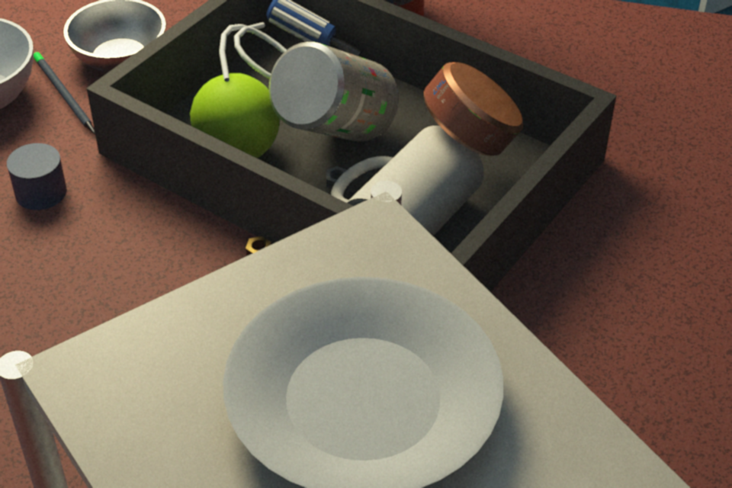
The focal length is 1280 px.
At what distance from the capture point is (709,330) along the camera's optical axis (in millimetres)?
1017

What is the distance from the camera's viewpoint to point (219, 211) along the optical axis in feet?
3.610

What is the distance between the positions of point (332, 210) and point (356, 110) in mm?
126

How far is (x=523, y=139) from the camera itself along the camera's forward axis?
1.176 meters

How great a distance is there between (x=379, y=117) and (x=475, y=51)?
11.0cm

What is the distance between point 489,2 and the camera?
133.5cm

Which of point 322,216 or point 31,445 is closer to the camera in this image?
point 31,445

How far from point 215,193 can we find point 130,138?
0.317ft

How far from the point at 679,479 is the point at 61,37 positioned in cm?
85.2

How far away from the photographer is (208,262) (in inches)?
41.99

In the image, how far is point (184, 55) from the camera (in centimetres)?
118.6

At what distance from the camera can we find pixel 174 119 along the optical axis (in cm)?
108.1

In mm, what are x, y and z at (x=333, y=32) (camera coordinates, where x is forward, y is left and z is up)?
(1218, 31, 202)

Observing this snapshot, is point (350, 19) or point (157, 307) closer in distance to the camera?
point (157, 307)

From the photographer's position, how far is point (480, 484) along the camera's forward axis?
0.653 meters

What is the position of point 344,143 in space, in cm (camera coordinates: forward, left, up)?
(117.0, 2.0, 9.2)

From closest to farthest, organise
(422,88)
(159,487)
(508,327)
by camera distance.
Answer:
(159,487) → (508,327) → (422,88)

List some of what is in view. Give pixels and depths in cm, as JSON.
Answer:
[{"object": "can", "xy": [332, 92], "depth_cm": 106.2}, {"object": "pen", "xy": [63, 91], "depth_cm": 121.3}]
